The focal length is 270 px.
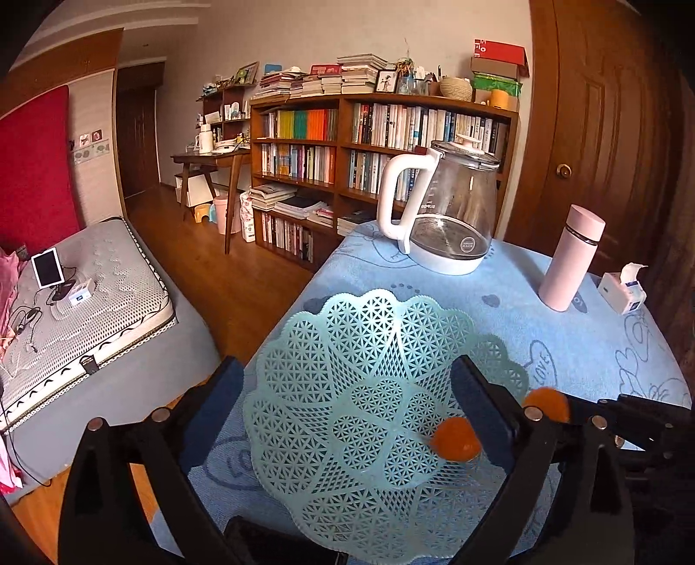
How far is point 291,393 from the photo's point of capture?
0.180m

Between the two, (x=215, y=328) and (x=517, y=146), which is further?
(x=215, y=328)

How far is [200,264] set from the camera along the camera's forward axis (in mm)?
1816

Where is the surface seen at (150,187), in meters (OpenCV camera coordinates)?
(-3.846, -1.904, 3.981)

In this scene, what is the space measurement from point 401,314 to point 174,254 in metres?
2.269

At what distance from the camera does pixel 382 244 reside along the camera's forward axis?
16.91 inches

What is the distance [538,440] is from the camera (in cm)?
5.2

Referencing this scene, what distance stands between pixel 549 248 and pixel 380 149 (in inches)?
36.80

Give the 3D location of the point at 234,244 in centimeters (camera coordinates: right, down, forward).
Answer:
(-92.5, -33.1, 208.5)

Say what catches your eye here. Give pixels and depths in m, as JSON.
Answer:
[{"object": "pale turquoise lattice plastic basket", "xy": [348, 391], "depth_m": 0.212}, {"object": "wooden bookshelf", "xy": [382, 144], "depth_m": 1.153}]

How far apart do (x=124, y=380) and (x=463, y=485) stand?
1.010m

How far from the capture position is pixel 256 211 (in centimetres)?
193.9

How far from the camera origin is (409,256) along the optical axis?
0.414 m

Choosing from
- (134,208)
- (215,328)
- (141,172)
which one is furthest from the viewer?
(141,172)

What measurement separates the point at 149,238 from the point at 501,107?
299.1 centimetres

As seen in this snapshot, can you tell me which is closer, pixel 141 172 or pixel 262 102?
pixel 262 102

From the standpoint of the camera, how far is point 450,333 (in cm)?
23.3

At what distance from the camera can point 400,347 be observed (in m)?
0.239
